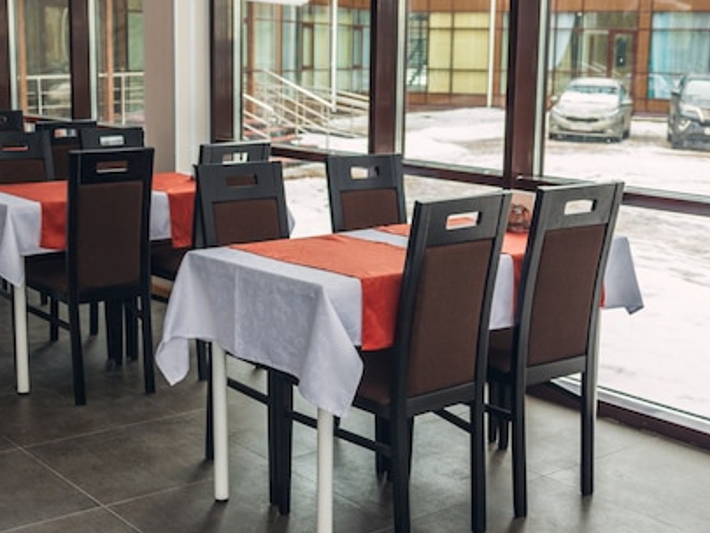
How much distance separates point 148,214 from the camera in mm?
4214

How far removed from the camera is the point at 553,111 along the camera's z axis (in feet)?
15.1

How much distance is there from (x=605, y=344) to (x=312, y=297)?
1.96 meters

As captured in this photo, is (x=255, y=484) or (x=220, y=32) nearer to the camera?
(x=255, y=484)

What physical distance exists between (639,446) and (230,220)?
5.36 ft

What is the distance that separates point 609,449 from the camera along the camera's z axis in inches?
154

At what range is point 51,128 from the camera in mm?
5793

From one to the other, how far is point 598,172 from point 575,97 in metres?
0.33

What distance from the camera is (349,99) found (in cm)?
557

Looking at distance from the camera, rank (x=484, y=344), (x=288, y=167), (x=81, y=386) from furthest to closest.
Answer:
1. (x=288, y=167)
2. (x=81, y=386)
3. (x=484, y=344)

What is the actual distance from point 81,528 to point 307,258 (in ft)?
3.27

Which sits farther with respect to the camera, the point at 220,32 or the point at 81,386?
the point at 220,32

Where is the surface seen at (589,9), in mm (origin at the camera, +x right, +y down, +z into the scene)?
(925, -1014, 4415)

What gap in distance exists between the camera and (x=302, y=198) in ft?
19.1

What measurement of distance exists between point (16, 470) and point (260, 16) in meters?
3.47

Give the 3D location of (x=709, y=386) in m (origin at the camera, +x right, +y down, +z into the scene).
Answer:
(1.28, 0.43, 4.12)

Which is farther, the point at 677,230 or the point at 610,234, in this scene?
the point at 677,230

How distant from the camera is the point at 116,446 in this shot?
3.77 m

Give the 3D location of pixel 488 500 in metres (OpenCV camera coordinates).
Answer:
(0.41, 0.71, 3.43)

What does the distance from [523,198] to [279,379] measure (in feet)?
3.58

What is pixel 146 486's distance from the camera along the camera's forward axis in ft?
11.3

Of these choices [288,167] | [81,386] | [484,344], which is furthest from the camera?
[288,167]

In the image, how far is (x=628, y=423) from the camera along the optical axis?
4.16 metres
